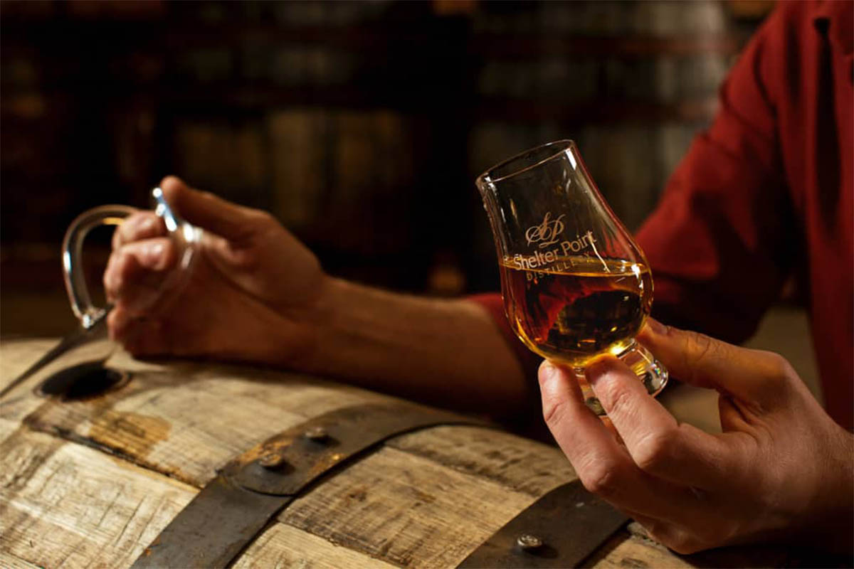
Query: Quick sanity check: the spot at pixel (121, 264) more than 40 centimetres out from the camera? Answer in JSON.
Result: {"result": true}
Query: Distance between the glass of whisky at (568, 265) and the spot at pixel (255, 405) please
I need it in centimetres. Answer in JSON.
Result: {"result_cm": 22.3}
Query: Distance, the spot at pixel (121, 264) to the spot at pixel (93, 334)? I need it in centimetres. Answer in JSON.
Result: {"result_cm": 4.2}
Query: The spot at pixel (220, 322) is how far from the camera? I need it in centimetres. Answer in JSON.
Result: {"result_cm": 76.1}
